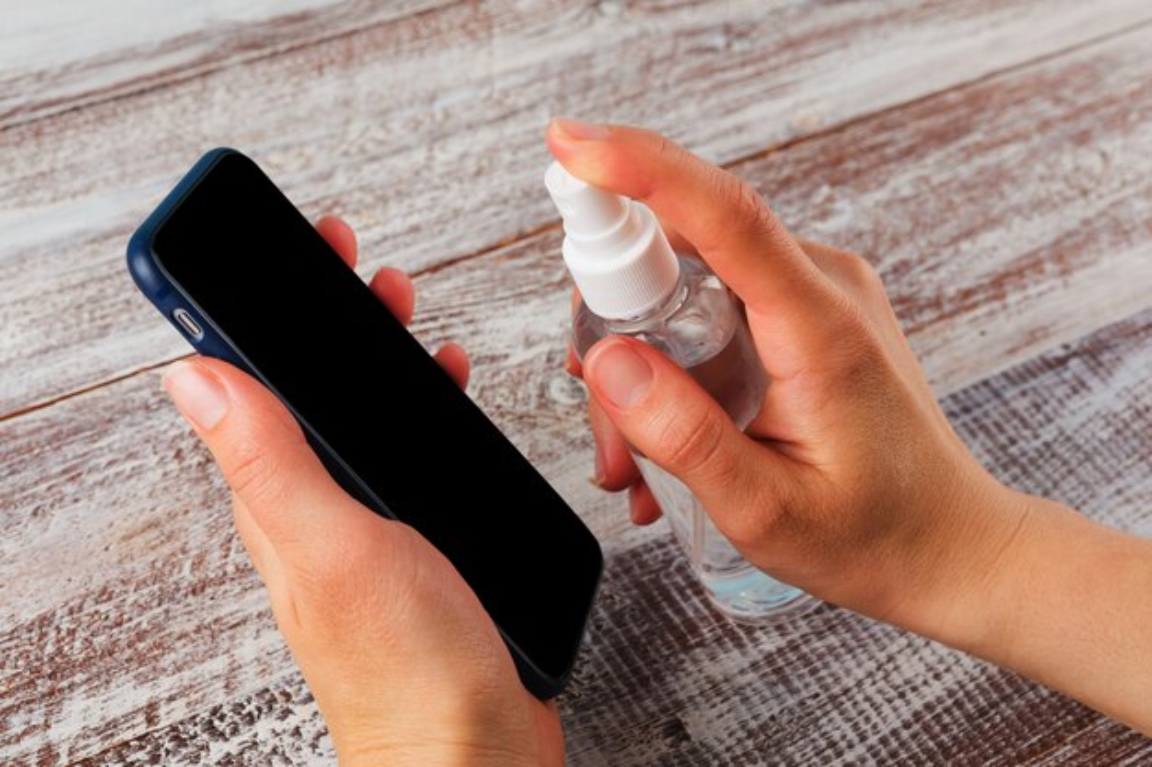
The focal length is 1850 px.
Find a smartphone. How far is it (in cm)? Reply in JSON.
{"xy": [370, 400], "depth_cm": 47.9}
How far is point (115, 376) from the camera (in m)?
0.579
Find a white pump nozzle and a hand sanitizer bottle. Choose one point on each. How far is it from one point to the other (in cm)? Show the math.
White pump nozzle: at (611, 249), depth ≈ 41.9 cm
Hand sanitizer bottle: at (689, 339), depth ≈ 46.0 cm
Difference in the image plane ≈ 2.8 cm
Depth difference = 46.0 - 41.9 = 4.1 cm
Distance = √(difference in the image plane² + depth difference²) = √(2.8² + 4.1²) = 5.0 cm
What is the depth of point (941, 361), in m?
0.582
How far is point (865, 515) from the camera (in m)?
0.462
